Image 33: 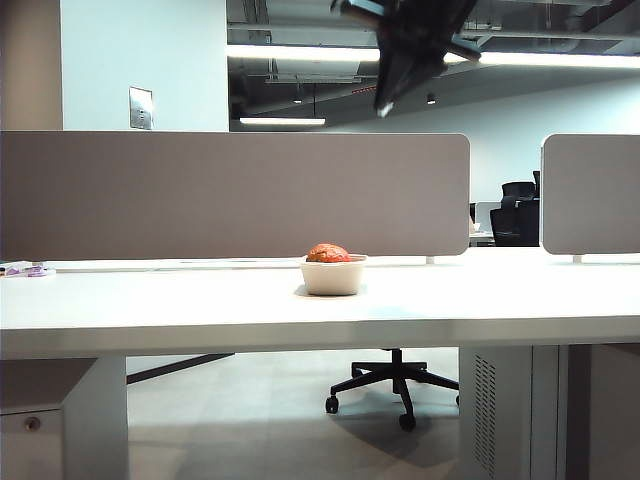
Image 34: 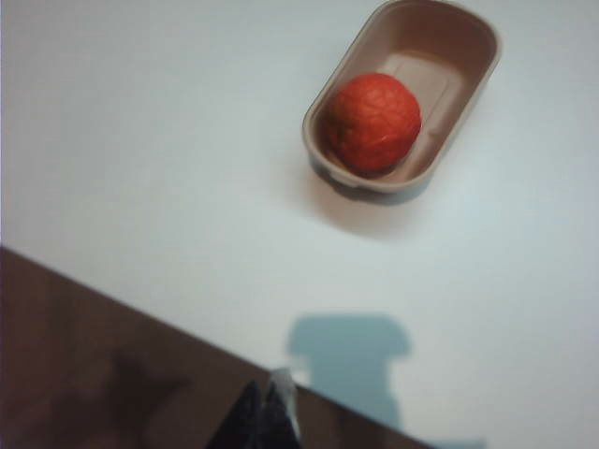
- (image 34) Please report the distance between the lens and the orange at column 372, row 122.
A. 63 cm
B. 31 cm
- B.
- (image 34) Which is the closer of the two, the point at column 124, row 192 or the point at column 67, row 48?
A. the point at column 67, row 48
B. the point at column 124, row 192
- B.
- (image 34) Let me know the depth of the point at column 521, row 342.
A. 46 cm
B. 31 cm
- B.
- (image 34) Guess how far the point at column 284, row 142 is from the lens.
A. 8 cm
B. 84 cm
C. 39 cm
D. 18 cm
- C.
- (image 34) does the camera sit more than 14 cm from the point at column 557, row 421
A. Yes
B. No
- A.
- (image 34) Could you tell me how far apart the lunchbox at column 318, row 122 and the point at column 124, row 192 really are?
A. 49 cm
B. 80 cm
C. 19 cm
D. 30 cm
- C.
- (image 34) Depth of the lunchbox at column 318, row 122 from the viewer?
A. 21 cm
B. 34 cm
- B.
